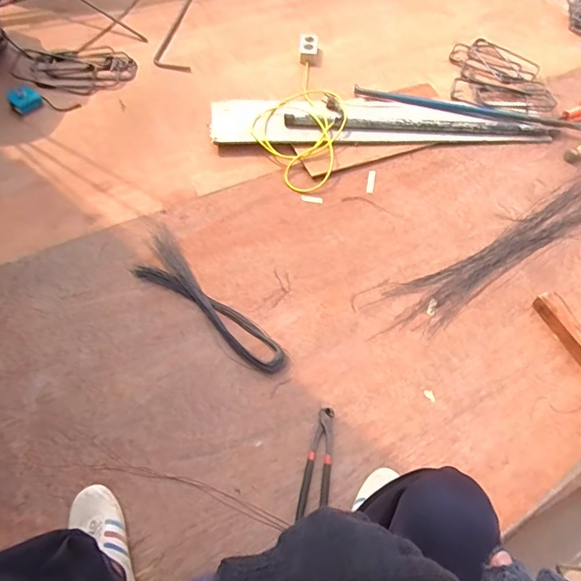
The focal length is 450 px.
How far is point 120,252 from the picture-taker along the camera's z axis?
1.138 metres

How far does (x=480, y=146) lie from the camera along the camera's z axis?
1.411 metres

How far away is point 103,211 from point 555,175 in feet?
4.350

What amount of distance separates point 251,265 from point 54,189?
1.928 ft

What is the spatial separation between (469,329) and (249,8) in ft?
5.214

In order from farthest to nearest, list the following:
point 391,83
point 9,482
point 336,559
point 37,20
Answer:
1. point 37,20
2. point 391,83
3. point 9,482
4. point 336,559

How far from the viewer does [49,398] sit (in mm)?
965

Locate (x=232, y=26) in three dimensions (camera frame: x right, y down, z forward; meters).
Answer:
(-0.220, -1.017, 1.753)

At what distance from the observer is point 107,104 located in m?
1.457

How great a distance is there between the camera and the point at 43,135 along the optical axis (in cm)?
140.2

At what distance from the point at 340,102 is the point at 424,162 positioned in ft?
1.069

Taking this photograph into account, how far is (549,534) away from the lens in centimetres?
97.9

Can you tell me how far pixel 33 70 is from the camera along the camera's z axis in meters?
1.527

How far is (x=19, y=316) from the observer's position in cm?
107.3

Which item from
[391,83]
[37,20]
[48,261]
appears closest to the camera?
[48,261]

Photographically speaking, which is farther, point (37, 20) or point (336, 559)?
point (37, 20)

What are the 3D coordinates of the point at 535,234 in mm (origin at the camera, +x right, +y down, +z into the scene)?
(663, -151, 1184)

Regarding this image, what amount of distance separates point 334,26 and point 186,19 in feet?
1.891

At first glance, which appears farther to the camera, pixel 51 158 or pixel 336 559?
pixel 51 158

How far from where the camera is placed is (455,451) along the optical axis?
89.1 cm

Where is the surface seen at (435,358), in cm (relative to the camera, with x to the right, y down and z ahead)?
(33.0, 15.5, 100.0)

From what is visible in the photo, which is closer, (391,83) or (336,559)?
(336,559)

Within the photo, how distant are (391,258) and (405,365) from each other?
0.300 metres
